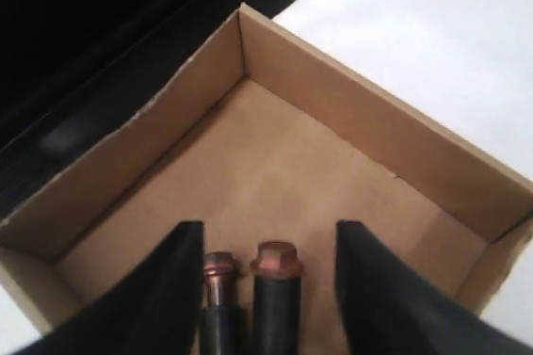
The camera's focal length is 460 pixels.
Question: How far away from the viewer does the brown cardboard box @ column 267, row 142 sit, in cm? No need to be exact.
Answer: Close to 23 cm.

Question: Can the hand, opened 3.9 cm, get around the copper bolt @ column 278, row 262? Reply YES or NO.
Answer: YES

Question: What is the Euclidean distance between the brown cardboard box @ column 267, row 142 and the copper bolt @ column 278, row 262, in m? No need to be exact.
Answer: Straight line: 0.06 m.

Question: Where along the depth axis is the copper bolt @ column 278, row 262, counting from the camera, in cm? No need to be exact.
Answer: The copper bolt @ column 278, row 262 sits about 19 cm away.

